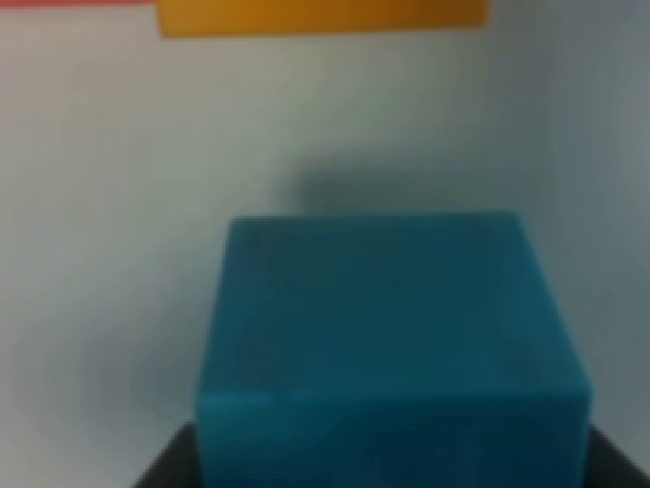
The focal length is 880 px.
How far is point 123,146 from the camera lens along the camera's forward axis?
5.75 inches

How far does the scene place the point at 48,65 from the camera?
0.139 meters

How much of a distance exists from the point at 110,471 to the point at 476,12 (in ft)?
0.354

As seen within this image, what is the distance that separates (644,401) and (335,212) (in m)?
0.073

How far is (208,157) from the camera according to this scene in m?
0.147

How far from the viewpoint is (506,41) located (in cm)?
14.3

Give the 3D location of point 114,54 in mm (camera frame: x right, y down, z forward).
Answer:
(-33, -30, 139)

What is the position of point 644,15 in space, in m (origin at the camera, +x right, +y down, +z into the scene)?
(0.052, -0.037, 0.144)

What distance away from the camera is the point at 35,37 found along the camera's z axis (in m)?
0.137

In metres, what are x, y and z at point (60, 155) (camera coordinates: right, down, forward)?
(-0.043, -0.015, 0.146)

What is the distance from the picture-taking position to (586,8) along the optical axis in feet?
0.470

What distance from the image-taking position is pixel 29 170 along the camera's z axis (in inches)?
5.77

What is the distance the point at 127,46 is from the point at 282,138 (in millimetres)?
28

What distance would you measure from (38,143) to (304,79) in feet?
0.146

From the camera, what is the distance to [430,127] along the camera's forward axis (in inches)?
5.76

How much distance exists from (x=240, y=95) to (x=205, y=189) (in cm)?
1.7

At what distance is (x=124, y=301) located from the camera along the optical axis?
154mm
